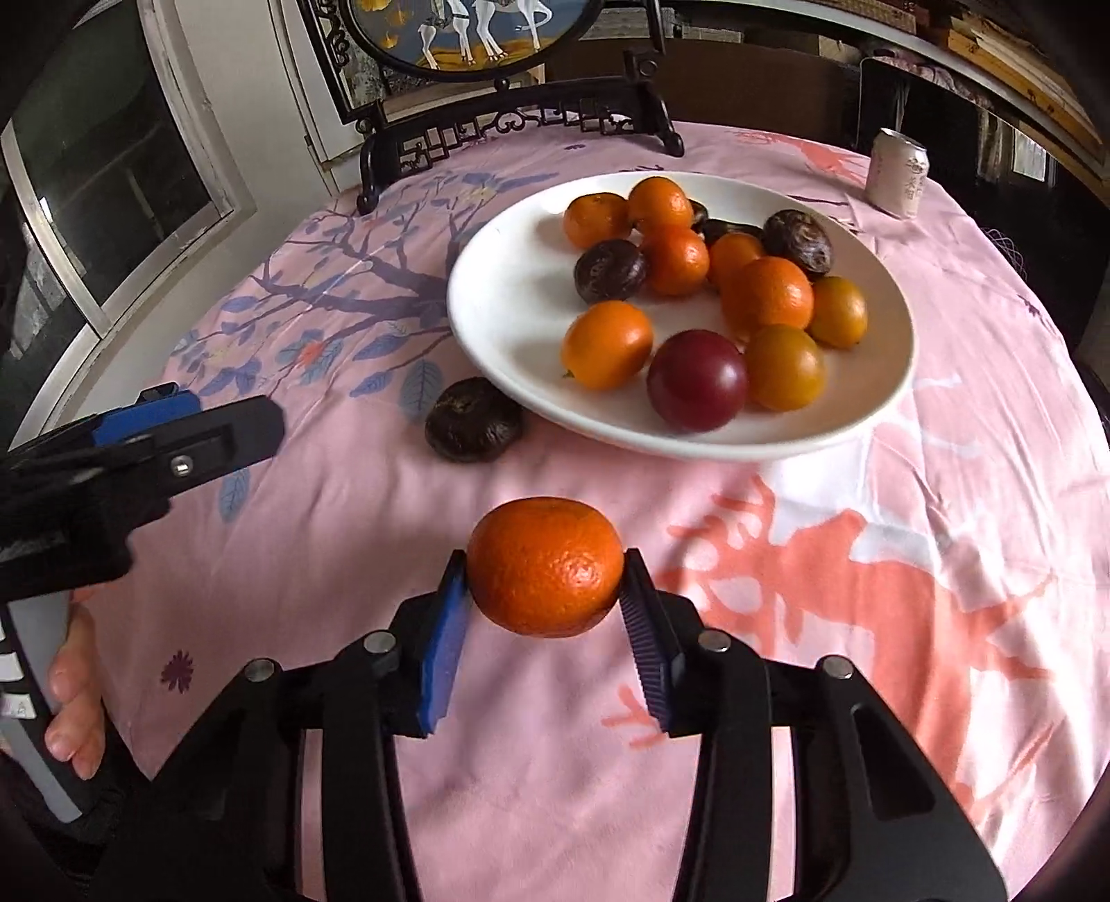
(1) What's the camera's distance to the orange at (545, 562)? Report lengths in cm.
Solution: 10.2
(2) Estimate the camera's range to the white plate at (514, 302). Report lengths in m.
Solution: 0.226
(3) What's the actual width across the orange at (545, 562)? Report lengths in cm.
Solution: 4.1
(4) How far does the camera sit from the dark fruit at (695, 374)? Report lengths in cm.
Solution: 14.4
